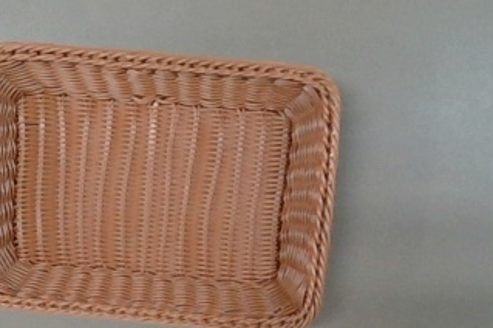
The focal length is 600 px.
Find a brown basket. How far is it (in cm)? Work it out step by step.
Location: (139, 186)
Edge pixels: (133, 317), (155, 55)
Size in the image = √((155 - 133)² + (317 - 55)²) = 263 px
Physical size ≈ 24.2 cm
Depth = focal length · physical size / size in the image = 600 · 24.2 / 263 = 55.2 cm
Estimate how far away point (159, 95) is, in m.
0.585
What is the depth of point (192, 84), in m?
0.563
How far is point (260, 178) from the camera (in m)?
0.602
